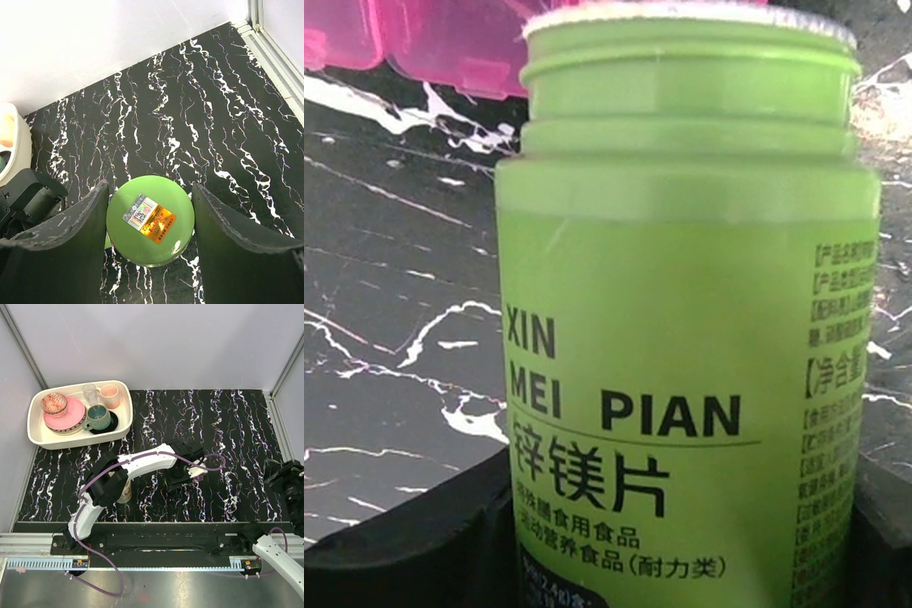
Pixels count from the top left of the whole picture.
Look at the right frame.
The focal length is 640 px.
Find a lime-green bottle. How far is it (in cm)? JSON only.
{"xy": [687, 349], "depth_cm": 6.6}
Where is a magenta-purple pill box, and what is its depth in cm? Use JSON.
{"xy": [412, 4], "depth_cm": 9.2}
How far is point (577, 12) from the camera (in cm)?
6.3
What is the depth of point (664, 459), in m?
0.07
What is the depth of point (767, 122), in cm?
6.5
